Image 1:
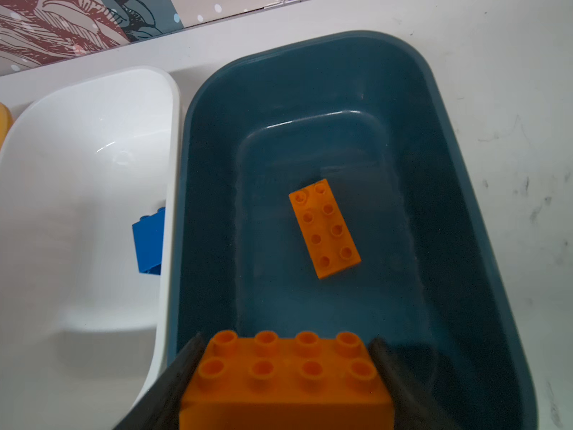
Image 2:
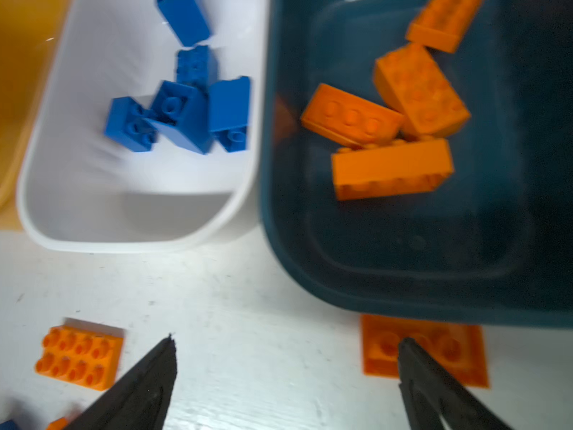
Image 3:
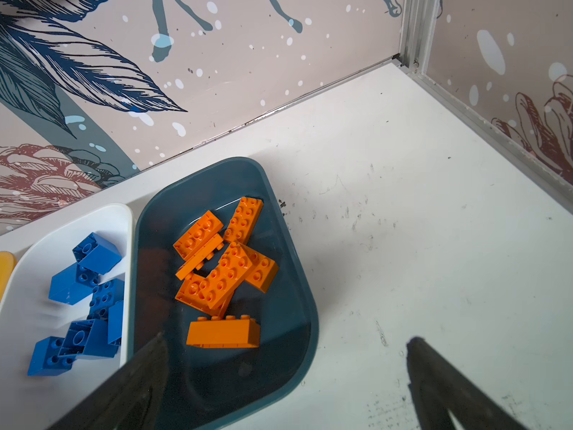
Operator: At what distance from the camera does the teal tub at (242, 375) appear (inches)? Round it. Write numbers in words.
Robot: nine inches
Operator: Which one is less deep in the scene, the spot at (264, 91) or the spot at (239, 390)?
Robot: the spot at (239, 390)
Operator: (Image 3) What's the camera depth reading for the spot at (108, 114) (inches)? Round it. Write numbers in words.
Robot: sixteen inches
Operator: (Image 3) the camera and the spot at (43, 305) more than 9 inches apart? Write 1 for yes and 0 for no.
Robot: 1
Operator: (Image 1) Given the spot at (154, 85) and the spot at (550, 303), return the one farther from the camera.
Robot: the spot at (154, 85)
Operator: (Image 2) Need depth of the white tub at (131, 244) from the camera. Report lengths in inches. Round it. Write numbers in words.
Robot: five inches
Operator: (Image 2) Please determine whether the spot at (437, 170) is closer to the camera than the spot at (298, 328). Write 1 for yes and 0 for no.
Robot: 1
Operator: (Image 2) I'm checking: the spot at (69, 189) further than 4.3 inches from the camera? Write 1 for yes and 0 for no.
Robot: 1
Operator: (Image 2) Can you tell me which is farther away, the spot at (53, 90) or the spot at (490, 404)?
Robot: the spot at (53, 90)
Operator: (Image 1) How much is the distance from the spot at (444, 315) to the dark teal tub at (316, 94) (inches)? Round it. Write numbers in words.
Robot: seven inches
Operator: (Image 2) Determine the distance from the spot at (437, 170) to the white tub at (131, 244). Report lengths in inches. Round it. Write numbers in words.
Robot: seven inches
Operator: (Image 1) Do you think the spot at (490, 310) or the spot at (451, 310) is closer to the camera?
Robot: the spot at (490, 310)
